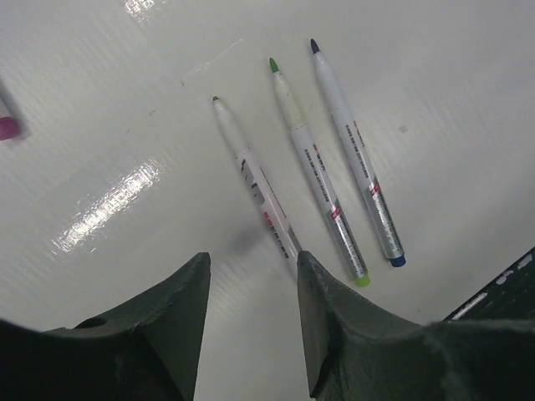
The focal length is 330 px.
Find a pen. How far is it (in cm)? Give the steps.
Pixel: (303, 142)
Edges: (270, 59), (362, 285)
Size in the image = √((362 - 270)² + (285 - 59)²) = 244 px
Actual size ≈ 13.4 cm
Distance = focal length · actual size / size in the image = 330 · 13.4 / 244 = 18.1 cm
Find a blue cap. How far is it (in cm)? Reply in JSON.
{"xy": [396, 262], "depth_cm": 19.1}
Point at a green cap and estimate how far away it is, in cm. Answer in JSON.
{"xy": [361, 281], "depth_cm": 18.9}
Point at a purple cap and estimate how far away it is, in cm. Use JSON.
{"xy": [10, 129], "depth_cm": 14.4}
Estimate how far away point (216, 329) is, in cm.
18.8
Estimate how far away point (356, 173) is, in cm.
17.7
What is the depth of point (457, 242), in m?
0.20
